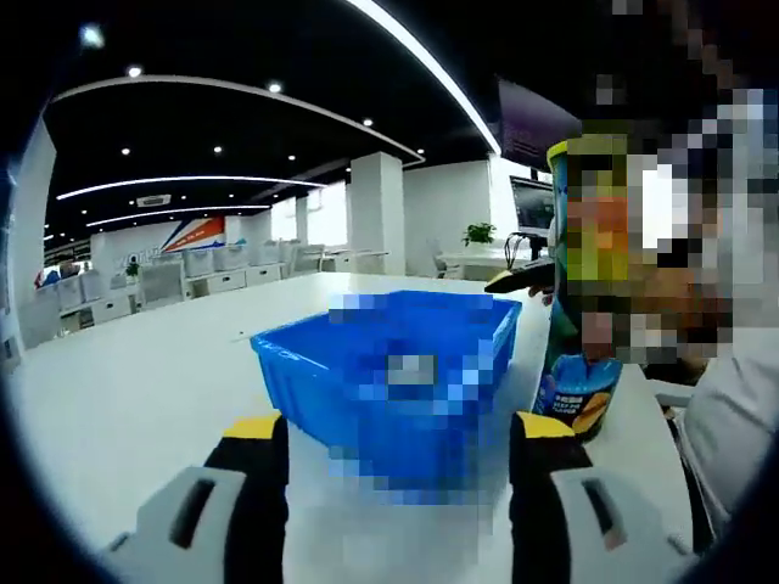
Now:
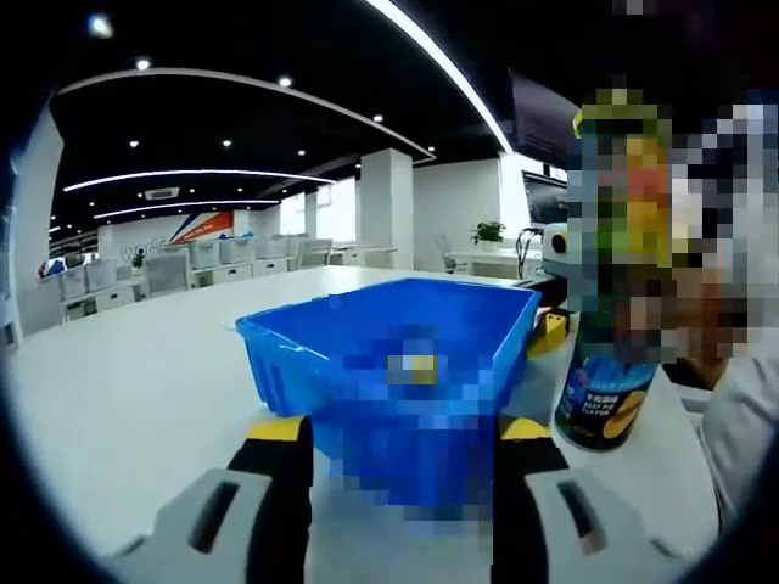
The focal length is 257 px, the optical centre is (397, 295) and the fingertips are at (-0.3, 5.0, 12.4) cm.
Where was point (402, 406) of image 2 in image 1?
[396, 405]
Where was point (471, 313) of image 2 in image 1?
[458, 324]
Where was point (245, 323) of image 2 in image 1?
[257, 340]
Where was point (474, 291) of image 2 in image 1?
[461, 303]
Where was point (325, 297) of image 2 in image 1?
[325, 313]
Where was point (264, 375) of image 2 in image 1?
[277, 385]
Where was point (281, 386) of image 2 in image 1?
[293, 393]
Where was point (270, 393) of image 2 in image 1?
[282, 400]
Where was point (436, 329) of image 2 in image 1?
[427, 339]
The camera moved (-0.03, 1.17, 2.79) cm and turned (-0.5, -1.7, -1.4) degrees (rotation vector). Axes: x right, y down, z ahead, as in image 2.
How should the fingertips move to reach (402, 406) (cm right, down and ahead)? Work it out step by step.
In image 1: (396, 405)
Lens distortion: small
Corrected for the turn = (396, 405) rotated by (0.5, 1.7, 1.4) degrees = (401, 402)
Shift in y = 402 − 406 = -4 px, too small to triangulate
Estimated depth ≈ 8.9 cm
Right of the camera ≈ 0.2 cm
Down from the camera ≈ 4.1 cm
From the fingertips = (right, down, depth) − fingertips = (0.2, 4.1, 8.9) − (-0.3, 5.0, 12.4) = (0.5, -0.9, -3.5) cm
If I closed now, would that point be between the fingertips? maybe
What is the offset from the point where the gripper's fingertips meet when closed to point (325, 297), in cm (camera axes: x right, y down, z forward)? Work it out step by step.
In image 1: (325, 313)
Lens distortion: too large to triangulate
Estimated depth ≈ 21.8 cm
Right of the camera ≈ -6.3 cm
Down from the camera ≈ 0.2 cm
From the fingertips = (right, down, depth) − fingertips = (-6.3, 0.2, 21.8) − (-0.3, 5.0, 12.4) = (-6.0, -4.8, 9.4) cm
If I closed now, would that point be between the fingertips? no
